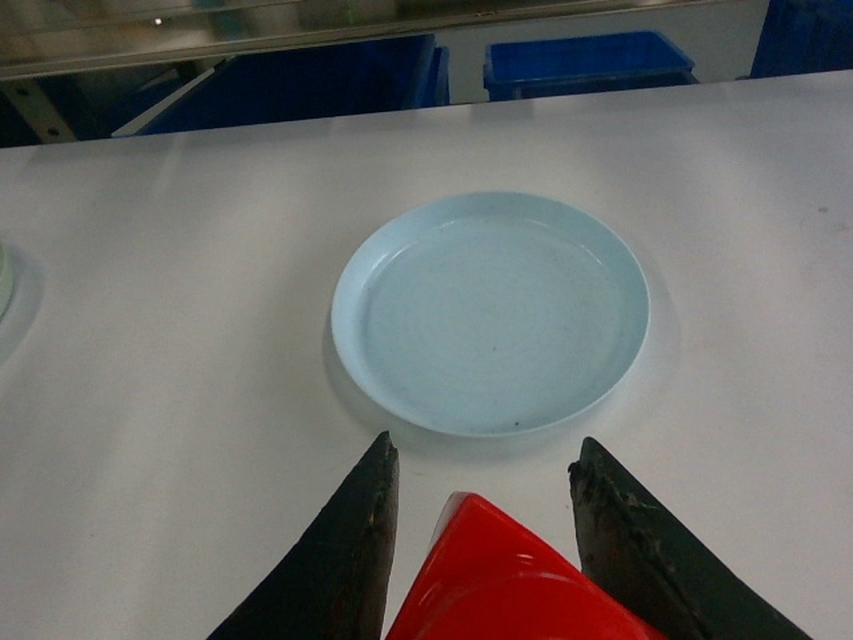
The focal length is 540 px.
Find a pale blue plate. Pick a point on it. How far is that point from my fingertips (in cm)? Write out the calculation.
Where the fingertips would meet: pixel (485, 454), depth ≈ 10.1 cm
Pale blue plate: pixel (489, 312), depth ≈ 33.3 cm
Ahead = object depth - fingertip depth = 33.3 - 10.1 = 23.2 cm
Right of the fingertips ≈ 2.3 cm
Down from the fingertips ≈ -3.6 cm
Distance = sqrt(ahead^2 + right^2 + down^2) = sqrt(23.2^2 + 2.3^2 + (-3.6)^2) = 23.6 cm
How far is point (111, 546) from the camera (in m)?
0.274
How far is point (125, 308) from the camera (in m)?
0.377
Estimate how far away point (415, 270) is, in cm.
36.1
